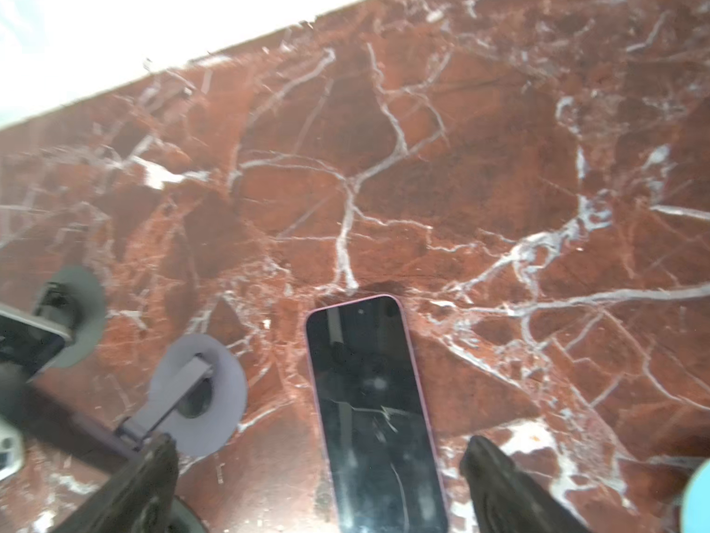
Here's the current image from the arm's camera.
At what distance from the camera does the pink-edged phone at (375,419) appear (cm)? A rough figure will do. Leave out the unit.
21
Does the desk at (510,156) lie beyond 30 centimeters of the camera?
no
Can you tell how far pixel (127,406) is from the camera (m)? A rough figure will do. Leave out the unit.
0.24
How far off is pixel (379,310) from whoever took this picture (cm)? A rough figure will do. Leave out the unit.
22
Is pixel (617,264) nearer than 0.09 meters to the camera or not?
no
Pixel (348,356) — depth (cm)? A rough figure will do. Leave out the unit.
22
